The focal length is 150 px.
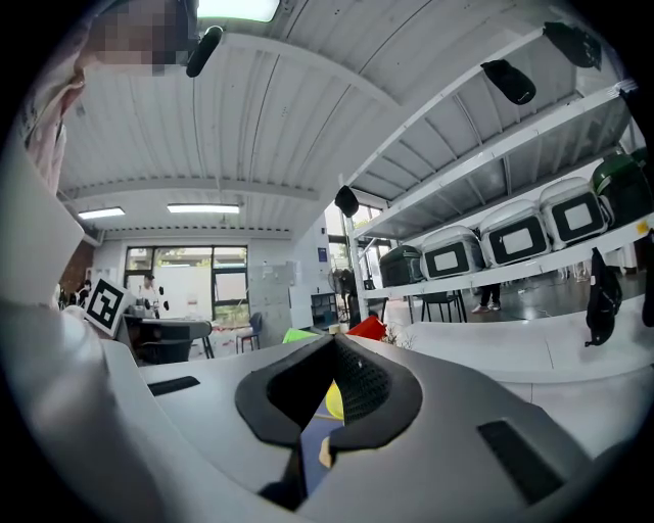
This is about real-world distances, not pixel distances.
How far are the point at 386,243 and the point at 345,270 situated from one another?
276.1 cm

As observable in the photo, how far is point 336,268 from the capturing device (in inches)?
185.42

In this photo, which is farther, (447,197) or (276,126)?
(276,126)

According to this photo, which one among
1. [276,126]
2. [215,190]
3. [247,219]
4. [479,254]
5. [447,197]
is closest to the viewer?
[479,254]

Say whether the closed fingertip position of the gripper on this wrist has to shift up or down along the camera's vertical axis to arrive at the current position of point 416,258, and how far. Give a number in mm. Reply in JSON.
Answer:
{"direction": "up", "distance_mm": 61}

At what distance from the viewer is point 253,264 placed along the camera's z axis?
349.4 cm

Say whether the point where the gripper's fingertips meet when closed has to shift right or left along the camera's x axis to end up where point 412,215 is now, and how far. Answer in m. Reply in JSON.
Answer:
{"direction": "right", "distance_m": 0.474}

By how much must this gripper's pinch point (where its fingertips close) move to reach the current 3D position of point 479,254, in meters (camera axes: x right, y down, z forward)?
(0.681, -0.079, 0.460)

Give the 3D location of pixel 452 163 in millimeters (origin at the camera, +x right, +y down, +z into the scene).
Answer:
(903, -749, 910)

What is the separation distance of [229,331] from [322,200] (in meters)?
3.280

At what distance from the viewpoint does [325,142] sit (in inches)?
67.55

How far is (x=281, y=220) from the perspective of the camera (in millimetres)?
3539

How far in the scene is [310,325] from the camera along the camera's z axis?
349.7 cm

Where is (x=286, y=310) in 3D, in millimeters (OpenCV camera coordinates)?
(-1121, 1140, 3353)

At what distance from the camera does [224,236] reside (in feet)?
10.869

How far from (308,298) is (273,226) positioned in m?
2.057

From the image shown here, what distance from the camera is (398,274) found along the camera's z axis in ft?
3.069

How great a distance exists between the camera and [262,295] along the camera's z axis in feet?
10.361

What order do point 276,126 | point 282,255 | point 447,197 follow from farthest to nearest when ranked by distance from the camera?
point 282,255 > point 276,126 > point 447,197

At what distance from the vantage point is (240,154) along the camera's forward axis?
1603 millimetres

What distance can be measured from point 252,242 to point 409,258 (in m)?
3.803

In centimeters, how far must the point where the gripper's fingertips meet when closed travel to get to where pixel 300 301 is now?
366.8

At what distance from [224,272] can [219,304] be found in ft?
2.673

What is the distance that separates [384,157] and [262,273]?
3273mm

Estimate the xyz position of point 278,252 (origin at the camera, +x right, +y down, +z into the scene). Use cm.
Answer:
(-150.0, -19.7, 390.4)

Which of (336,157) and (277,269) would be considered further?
(277,269)
